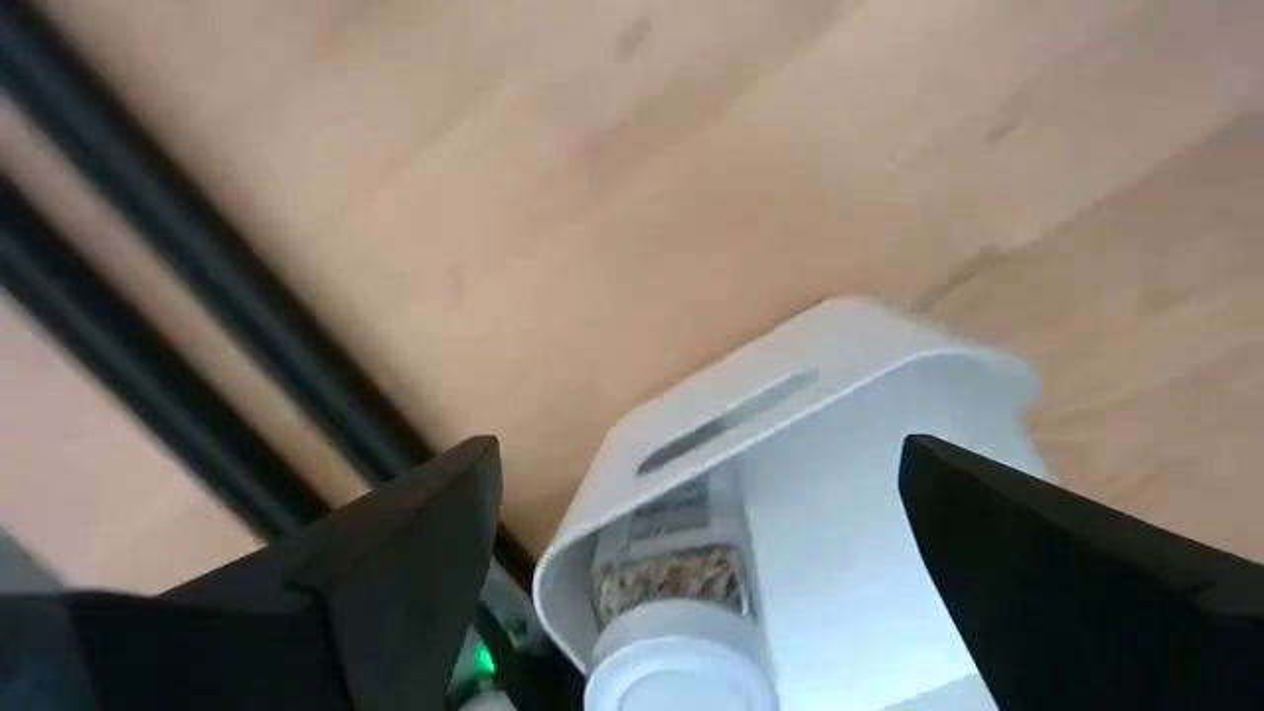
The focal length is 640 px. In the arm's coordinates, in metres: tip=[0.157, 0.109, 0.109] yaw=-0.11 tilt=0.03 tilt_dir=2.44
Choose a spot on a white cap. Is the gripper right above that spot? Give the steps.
White cap: pixel (678, 652)
Spot straight below the gripper: (677, 306)
Gap right in the image ≈ -0.001 m
Gap up in the image ≈ -0.050 m
Image right, in the arm's axes = (cos(yaw), sin(yaw)) = (cos(-0.11), sin(-0.11)) = (0.994, -0.110)
Image up, in the arm's axes = (-sin(yaw), cos(yaw)) = (0.110, 0.994)
Move = gap right × image right + gap up × image up = -0.001 × (0.994, -0.110) + (-0.050) × (0.110, 0.994) = (-0.006, -0.050) m
Goal = tip + move = (0.157, 0.109) + (-0.006, -0.050) = (0.151, 0.059) m
Length of the move = √((-0.006)² + (-0.050)²) = 0.050 m
Lined up (within 0.02 m)? 0.050 ≥ 0.02, so no
